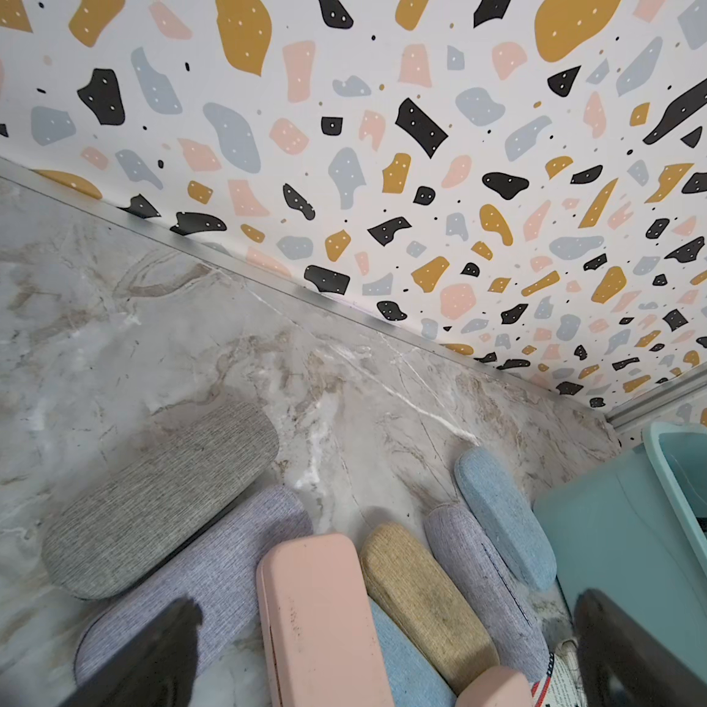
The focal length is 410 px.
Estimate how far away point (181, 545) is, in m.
0.27
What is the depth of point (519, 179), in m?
0.42
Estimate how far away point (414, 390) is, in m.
0.50
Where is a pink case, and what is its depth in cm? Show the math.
Pixel: (324, 658)
Endpoints: (264, 648), (375, 632)
Size in pixels = sqrt((375 - 264)^2 + (648 - 632)^2) = 112 px
True size ≈ 7.2 cm
Depth = focal length * true size / size in pixels = 410 * 7.2 / 112 = 26.4 cm
